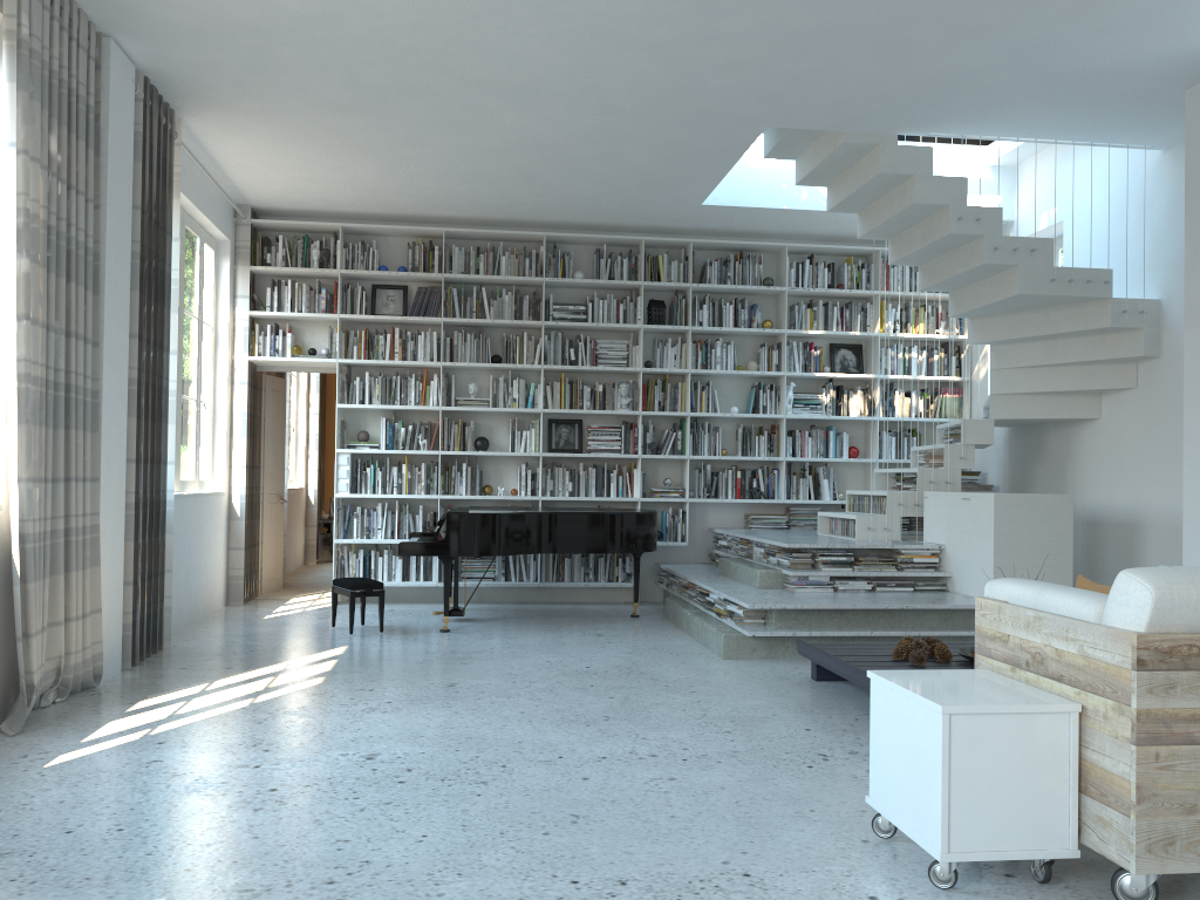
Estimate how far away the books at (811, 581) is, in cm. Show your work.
Opposite edges: (783, 582), (832, 581)
Real size ≈ 32.6 cm
Size in the image = √((832 - 783)² + (582 - 581)²) = 49 px
Focal length ≈ 1040 px
Depth = focal length × real size / size in the image = 1040 × 32.6 / 49 = 691.9 cm
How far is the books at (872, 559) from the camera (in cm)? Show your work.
Opposite edges: (854, 560), (895, 560)
Real size ≈ 28.1 cm
Size in the image = 895 - 854 = 41 px
Depth = focal length × real size / size in the image = 1040 × 28.1 / 41 = 712.8 cm
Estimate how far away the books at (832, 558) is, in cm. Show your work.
Opposite edges: (816, 558), (853, 558)
Real size ≈ 24.9 cm
Size in the image = 853 - 816 = 37 px
Depth = focal length × real size / size in the image = 1040 × 24.9 / 37 = 699.9 cm
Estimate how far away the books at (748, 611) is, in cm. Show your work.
Opposite edges: (726, 607), (766, 613)
Real size ≈ 25.0 cm
Size in the image = √((766 - 726)² + (613 - 607)²) = 40 px
Depth = focal length × real size / size in the image = 1040 × 25.0 / 40 = 650.0 cm
